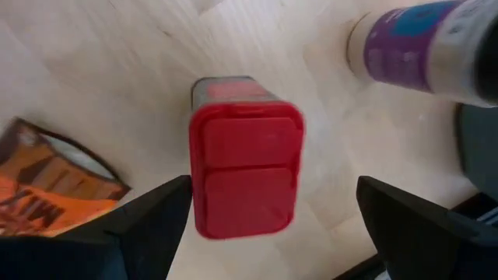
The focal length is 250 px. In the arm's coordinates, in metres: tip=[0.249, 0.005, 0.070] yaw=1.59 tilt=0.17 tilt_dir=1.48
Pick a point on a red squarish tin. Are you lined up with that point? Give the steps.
Red squarish tin: at (245, 168)
Going straight down, the gripper lands at: (274, 182)
Offset right in the picture ≈ -0.013 m
Offset up in the picture ≈ 0.008 m
Picture right, in the arm's axes = (cos(yaw), sin(yaw)) = (cos(1.59), sin(1.59)) = (-0.019, 1.000)
Picture up, in the arm's axes = (-sin(yaw), cos(yaw)) = (-1.000, -0.019)
Move = offset right · picture right + offset up · picture up = -0.013 · (-0.019, 1.000) + 0.008 · (-1.000, -0.019) = (-0.008, -0.013) m
New position = tip + move = (0.249, 0.005) + (-0.008, -0.013) = (0.241, -0.008) m
Distance to move = √((-0.008)² + (-0.013)²) = 0.015 m
Lined up (within 0.02 m)? 0.015 < 0.02, so yes
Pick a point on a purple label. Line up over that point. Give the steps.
Purple label: at (425, 47)
Going straight down, the gripper lands at: (274, 182)
Offset right in the picture ≈ 0.076 m
Offset up in the picture ≈ 0.055 m
Picture right, in the arm's axes = (cos(yaw), sin(yaw)) = (cos(1.59), sin(1.59)) = (-0.019, 1.000)
Picture up, in the arm's axes = (-sin(yaw), cos(yaw)) = (-1.000, -0.019)
Move = offset right · picture right + offset up · picture up = 0.076 · (-0.019, 1.000) + 0.055 · (-1.000, -0.019) = (-0.056, 0.075) m
New position = tip + move = (0.249, 0.005) + (-0.056, 0.075) = (0.193, 0.080) m
Distance to move = √((-0.056)² + 0.075²) = 0.094 m
Already lined up (within 0.02 m)? 0.094 ≥ 0.02, so no
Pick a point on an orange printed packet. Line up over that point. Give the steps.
Orange printed packet: at (47, 190)
Going straight down, the gripper lands at: (274, 182)
Offset right in the picture ≈ -0.129 m
Offset up in the picture ≈ -0.029 m
Picture right, in the arm's axes = (cos(yaw), sin(yaw)) = (cos(1.59), sin(1.59)) = (-0.019, 1.000)
Picture up, in the arm's axes = (-sin(yaw), cos(yaw)) = (-1.000, -0.019)
Move = offset right · picture right + offset up · picture up = -0.129 · (-0.019, 1.000) + (-0.029) · (-1.000, -0.019) = (0.031, -0.128) m
New position = tip + move = (0.249, 0.005) + (0.031, -0.128) = (0.280, -0.123) m
Distance to move = √(0.031² + (-0.128)²) = 0.132 m
Already lined up (within 0.02 m)? 0.132 ≥ 0.02, so no
